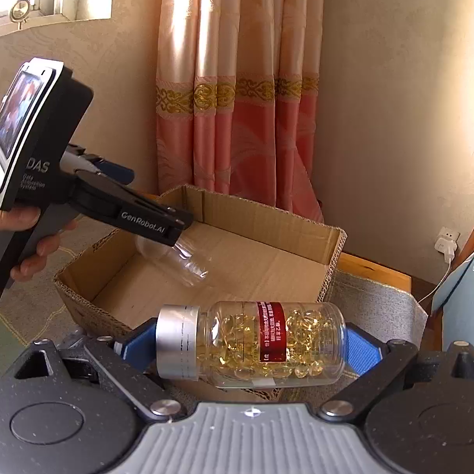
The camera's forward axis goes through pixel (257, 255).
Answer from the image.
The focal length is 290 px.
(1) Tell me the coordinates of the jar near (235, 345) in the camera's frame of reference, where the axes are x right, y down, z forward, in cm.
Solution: (-0.7, 3.7, 11.6)
